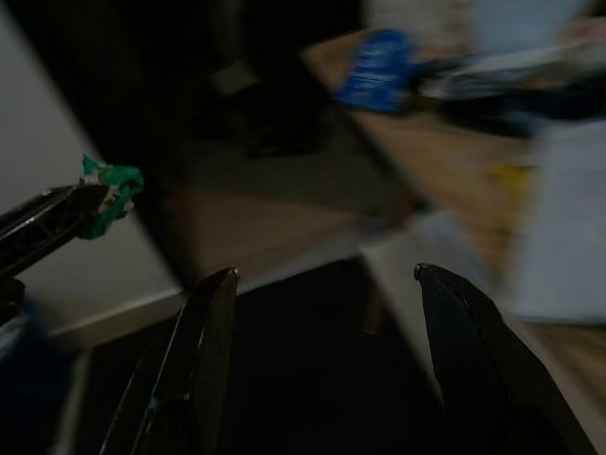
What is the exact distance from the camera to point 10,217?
0.168 metres

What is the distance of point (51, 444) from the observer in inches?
38.22

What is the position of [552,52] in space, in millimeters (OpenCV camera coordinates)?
(149, -105, 244)

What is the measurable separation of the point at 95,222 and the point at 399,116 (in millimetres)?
234

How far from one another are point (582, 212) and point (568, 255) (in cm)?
2.4

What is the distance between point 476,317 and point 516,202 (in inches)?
6.11

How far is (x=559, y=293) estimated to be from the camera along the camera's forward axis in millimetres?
160

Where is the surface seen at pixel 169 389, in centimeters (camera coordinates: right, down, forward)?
(-2.2, 2.7, 6.8)

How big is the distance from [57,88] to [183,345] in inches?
37.27

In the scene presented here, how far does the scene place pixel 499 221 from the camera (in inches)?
8.26

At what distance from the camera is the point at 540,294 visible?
16.4 centimetres

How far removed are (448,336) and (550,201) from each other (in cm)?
13.8

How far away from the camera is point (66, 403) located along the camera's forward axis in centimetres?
104.9

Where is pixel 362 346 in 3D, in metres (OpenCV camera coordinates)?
(0.132, 0.267, 0.927)

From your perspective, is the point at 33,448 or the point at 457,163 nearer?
the point at 457,163

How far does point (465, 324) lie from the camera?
83 millimetres

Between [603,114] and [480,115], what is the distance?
78mm

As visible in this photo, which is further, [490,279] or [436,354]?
[490,279]

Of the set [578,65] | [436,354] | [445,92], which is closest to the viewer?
[436,354]

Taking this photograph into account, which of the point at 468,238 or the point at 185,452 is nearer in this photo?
the point at 185,452

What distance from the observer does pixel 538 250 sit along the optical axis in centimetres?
17.9

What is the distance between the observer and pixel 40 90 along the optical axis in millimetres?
816

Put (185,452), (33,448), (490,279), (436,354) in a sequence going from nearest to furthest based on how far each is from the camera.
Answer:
(185,452)
(436,354)
(490,279)
(33,448)
